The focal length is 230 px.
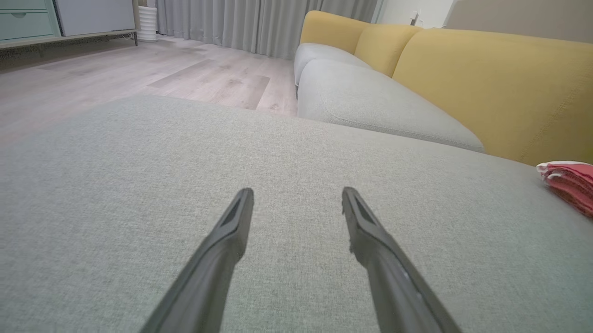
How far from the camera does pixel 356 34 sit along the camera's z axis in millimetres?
2439

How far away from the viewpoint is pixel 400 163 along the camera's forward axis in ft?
1.11

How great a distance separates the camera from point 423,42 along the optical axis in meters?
1.24

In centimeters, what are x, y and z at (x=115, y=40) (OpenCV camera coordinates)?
(-200.4, -152.0, 240.1)

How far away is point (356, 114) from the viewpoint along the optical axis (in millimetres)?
643

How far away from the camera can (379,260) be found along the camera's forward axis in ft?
0.23

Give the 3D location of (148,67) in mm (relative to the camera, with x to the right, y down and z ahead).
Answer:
(-1197, -886, 1783)

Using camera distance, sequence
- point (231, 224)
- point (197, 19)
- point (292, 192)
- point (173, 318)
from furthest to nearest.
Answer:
point (197, 19), point (292, 192), point (231, 224), point (173, 318)

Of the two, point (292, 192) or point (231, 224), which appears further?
point (292, 192)

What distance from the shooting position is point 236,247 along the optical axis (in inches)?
3.11

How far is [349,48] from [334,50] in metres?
0.60

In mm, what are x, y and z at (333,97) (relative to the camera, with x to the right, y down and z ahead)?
(120, -258, 737)

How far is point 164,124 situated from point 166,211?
17.8cm

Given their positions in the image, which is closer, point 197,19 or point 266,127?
point 266,127

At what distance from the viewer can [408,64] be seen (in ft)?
4.44

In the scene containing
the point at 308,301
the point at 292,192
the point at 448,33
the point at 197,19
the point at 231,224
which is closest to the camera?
the point at 231,224

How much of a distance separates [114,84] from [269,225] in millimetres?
1720

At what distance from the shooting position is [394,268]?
2.58 inches

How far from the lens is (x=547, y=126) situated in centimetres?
58.8

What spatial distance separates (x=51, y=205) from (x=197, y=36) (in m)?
3.90

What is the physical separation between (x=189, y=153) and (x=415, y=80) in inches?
54.09

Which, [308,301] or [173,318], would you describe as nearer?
[173,318]

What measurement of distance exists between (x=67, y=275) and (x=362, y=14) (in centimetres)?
391.6
